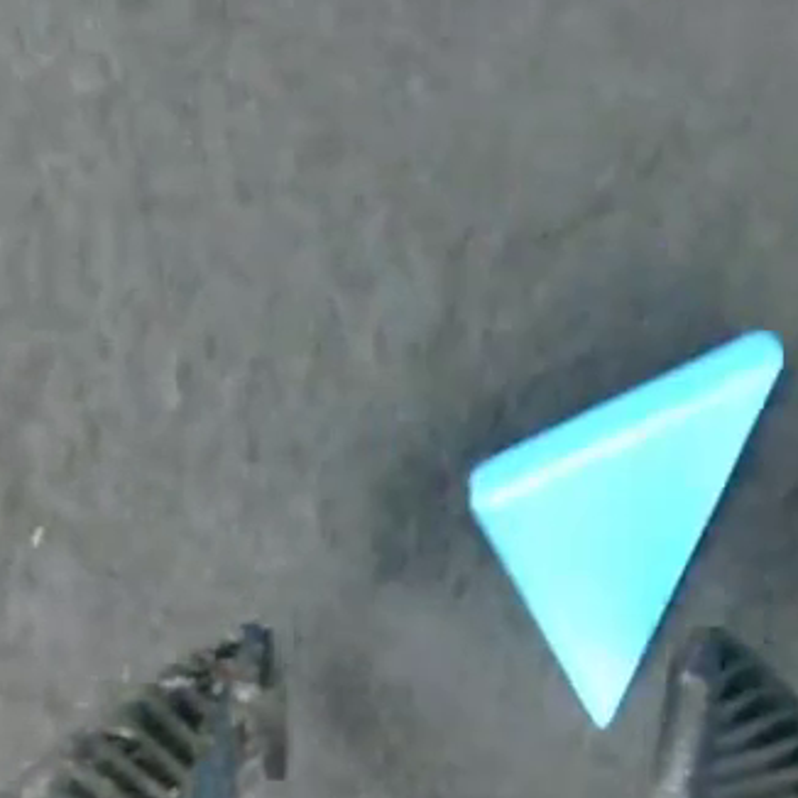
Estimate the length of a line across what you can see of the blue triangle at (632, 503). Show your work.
Real size ≈ 2.3 cm
Edges: (514, 445), (701, 537)
Size in the image = √((701 − 514)² + (537 − 445)²) = 208 px
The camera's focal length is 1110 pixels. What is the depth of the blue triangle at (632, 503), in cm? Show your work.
Depth = focal length × real size ÷ size in the image = 1110 × 2.3 ÷ 208 = 12.3 cm
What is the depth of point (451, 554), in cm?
13.2
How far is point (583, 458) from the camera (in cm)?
11.7
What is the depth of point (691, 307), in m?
0.116
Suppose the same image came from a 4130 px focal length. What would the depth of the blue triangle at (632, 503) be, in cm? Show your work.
Depth = focal length × real size ÷ size in the image = 4130 × 2.3 ÷ 208 = 45.7 cm
